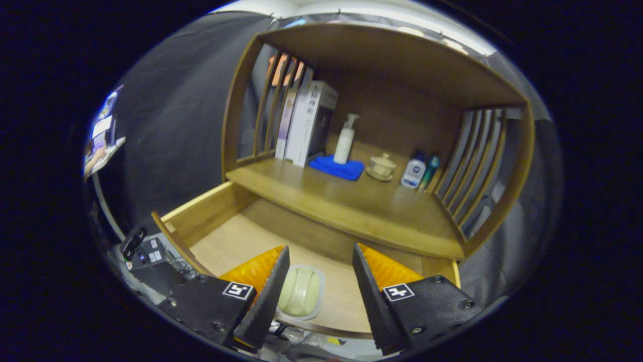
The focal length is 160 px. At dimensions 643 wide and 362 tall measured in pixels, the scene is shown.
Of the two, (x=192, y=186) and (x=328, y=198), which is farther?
(x=192, y=186)

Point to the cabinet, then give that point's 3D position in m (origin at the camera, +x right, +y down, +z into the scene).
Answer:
(351, 203), at (0.048, 0.043, 0.300)

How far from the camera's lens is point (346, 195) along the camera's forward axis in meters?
0.328

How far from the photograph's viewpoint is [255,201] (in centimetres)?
41.1

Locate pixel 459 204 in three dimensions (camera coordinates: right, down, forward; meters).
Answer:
(0.319, 0.057, 0.282)

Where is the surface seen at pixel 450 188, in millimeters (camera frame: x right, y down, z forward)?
(346, 16, 351)

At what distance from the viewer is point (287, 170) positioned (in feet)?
1.279

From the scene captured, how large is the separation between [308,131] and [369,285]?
0.396 meters

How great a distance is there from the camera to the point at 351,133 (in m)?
0.478

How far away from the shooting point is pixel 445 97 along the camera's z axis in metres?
0.327

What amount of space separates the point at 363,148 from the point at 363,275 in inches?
19.32

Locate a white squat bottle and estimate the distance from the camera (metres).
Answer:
(414, 171), 0.455 metres

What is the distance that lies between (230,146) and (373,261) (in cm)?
34.8

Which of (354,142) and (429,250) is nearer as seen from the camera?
(429,250)

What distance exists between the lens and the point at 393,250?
1.054ft

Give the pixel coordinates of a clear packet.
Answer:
[300, 291]

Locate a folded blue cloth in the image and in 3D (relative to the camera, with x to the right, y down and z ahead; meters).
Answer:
[336, 168], at (0.028, -0.046, 0.426)

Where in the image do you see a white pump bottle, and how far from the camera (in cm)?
(345, 139), 48.5 cm

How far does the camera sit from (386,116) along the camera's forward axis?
18.04 inches

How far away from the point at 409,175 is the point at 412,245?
0.320 metres

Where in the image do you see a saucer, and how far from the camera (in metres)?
(380, 178), 0.456 metres

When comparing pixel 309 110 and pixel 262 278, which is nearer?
pixel 262 278

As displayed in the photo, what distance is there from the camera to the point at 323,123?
1.478 ft
